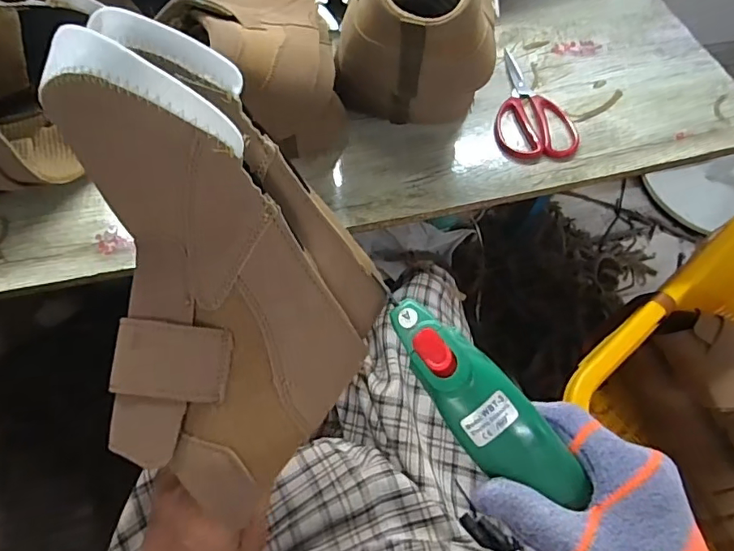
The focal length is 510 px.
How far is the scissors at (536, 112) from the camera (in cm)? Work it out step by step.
Edges: (503, 53), (580, 139)
Physical size across the view ≈ 14.9 cm
Size in pixels = √((580 - 503)² + (139 - 53)²) = 115 px
Depth = focal length · physical size / size in pixels = 510 · 14.9 / 115 = 66.1 cm
